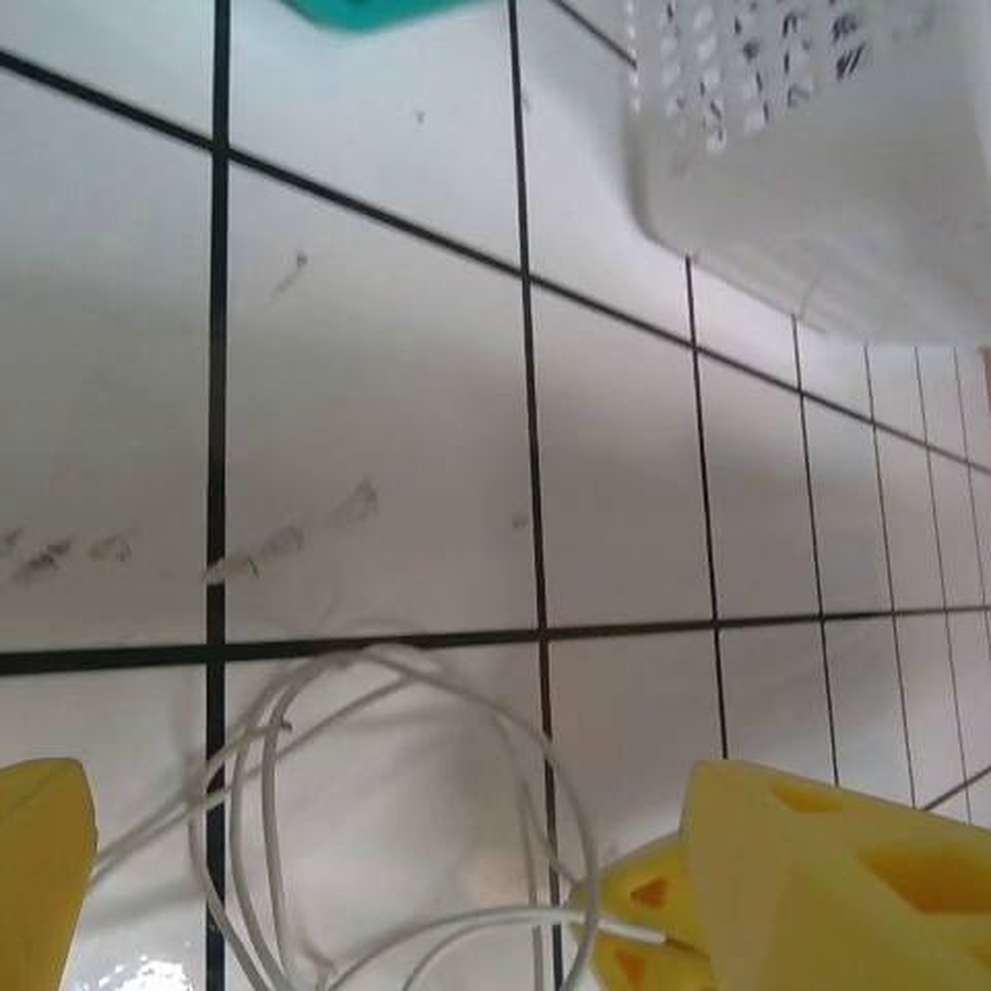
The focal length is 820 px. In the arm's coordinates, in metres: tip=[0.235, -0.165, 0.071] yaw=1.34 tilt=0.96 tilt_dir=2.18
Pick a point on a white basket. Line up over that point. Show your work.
White basket: pixel (841, 149)
Where the gripper would land: (132, 753)
Gap right in the image ≈ 0.149 m
Gap up in the image ≈ 0.147 m
Image right, in the arm's axes = (cos(yaw), sin(yaw)) = (cos(1.34), sin(1.34)) = (0.229, 0.973)
Image up, in the arm's axes = (-sin(yaw), cos(yaw)) = (-0.973, 0.229)
Move = gap right · image right + gap up · image up = 0.149 · (0.229, 0.973) + 0.147 · (-0.973, 0.229) = (-0.109, 0.179) m
New position = tip + move = (0.235, -0.165) + (-0.109, 0.179) = (0.126, 0.014) m
Length of the move = √((-0.109)² + 0.179²) = 0.210 m
Lined up before the move (within 0.02 m)? 0.210 ≥ 0.02, so no
